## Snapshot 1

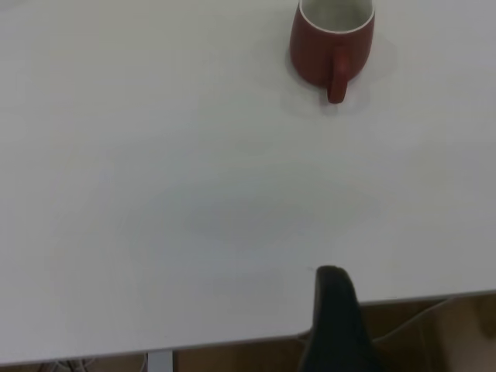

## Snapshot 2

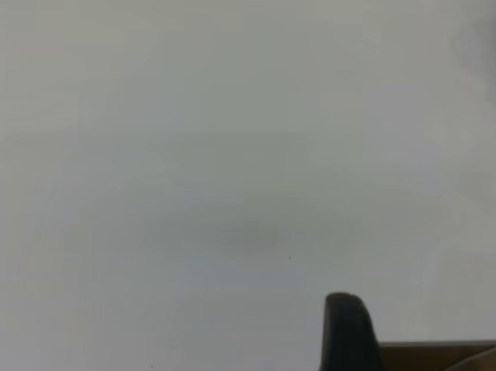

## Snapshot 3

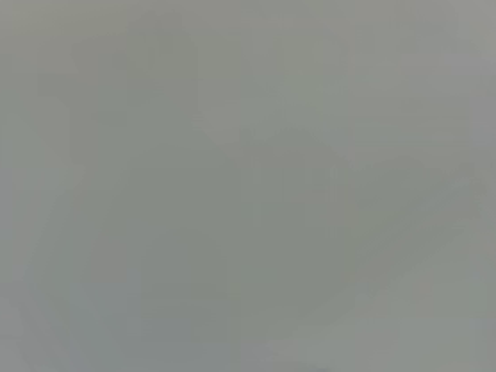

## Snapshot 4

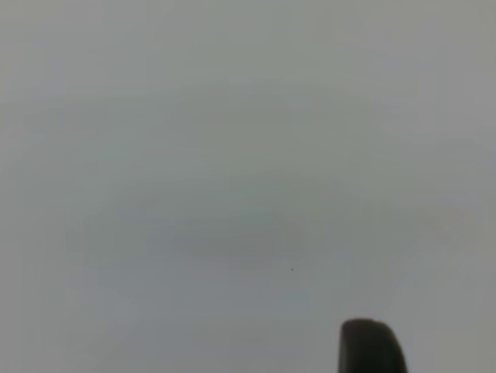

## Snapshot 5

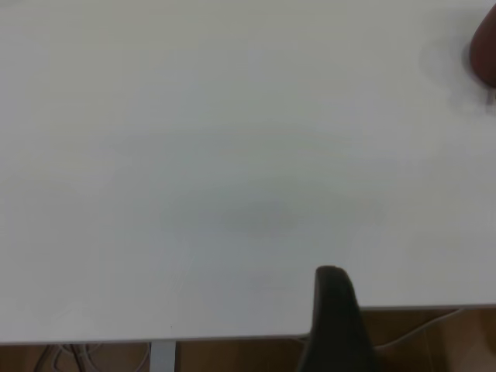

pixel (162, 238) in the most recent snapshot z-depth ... 492 mm.
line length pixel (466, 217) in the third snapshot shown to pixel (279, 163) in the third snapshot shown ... 95 mm.
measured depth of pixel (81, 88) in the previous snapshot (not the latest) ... 543 mm.
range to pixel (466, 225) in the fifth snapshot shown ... 495 mm.
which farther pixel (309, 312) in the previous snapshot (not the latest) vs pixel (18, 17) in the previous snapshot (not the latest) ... Pixel (18, 17) in the previous snapshot (not the latest).
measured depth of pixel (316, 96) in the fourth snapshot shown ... 542 mm.
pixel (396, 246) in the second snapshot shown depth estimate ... 493 mm.
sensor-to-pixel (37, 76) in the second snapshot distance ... 573 mm.
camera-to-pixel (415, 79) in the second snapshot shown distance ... 567 mm.
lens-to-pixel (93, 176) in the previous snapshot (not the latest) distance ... 516 mm.
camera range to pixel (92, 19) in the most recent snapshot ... 608 mm.
